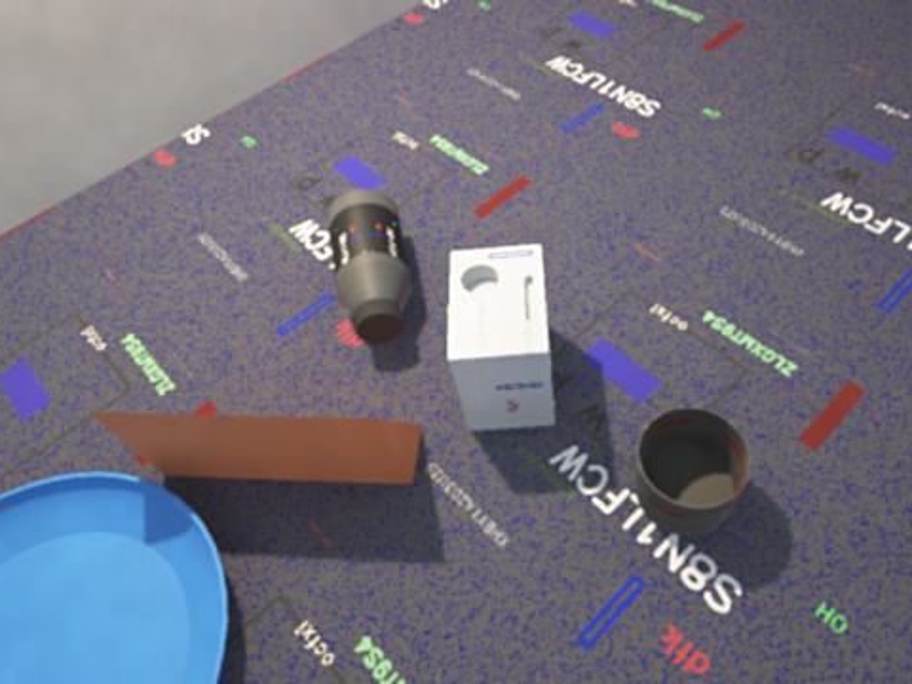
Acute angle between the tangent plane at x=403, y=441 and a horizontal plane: 90°
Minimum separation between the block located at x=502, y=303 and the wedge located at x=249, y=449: 3.0 cm
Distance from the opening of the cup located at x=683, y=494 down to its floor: 3.9 cm
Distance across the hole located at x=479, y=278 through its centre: 2.2 cm
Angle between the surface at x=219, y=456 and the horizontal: 90°
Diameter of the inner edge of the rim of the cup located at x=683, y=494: 5.5 cm
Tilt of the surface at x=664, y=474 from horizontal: 0°
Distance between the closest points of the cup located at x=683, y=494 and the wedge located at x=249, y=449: 12.8 cm
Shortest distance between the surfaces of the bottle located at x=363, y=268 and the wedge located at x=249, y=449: 5.4 cm
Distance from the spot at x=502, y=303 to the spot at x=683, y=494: 14.5 cm
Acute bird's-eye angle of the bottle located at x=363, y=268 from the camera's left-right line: 80°
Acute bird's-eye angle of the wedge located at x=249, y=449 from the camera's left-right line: 7°
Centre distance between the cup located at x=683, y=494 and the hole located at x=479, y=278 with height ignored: 14.5 cm
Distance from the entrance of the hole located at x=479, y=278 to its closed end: 1.2 cm
